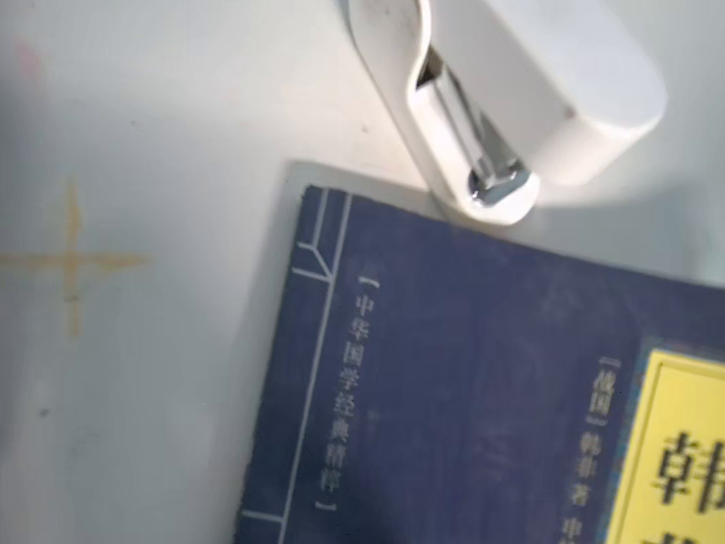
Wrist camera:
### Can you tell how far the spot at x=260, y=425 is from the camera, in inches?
3.6

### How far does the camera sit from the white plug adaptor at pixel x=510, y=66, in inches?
3.6

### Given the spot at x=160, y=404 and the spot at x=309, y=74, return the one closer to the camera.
spot at x=160, y=404

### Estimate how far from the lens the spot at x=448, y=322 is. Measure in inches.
4.2

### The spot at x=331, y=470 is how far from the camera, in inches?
3.6

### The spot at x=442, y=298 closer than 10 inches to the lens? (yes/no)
Yes.

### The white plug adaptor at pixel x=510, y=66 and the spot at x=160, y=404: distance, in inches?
3.6

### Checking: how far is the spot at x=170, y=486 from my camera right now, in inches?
3.4

